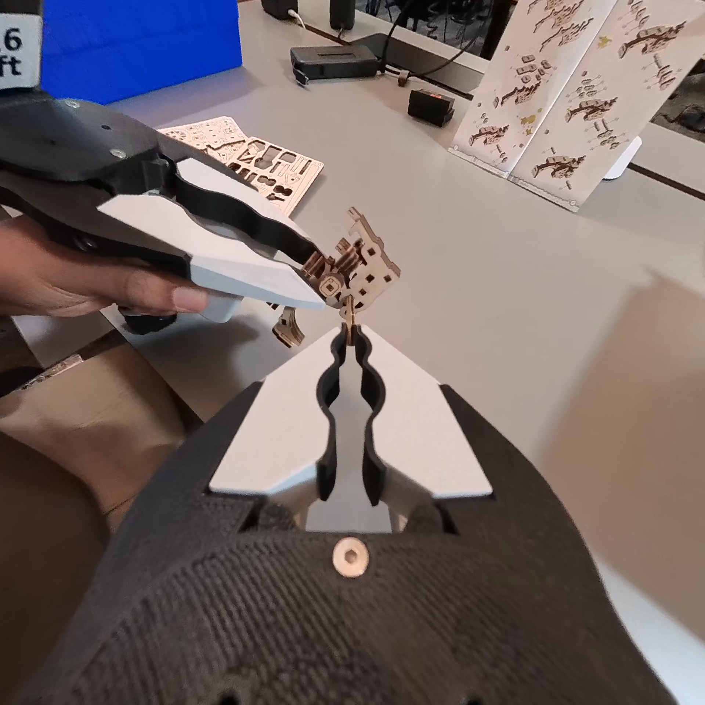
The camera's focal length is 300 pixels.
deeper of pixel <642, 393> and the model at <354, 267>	pixel <642, 393>
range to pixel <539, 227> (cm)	32.5
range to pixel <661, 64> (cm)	27.1
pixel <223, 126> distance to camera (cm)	35.2
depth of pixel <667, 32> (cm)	26.4
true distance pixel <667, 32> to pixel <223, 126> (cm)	44.5
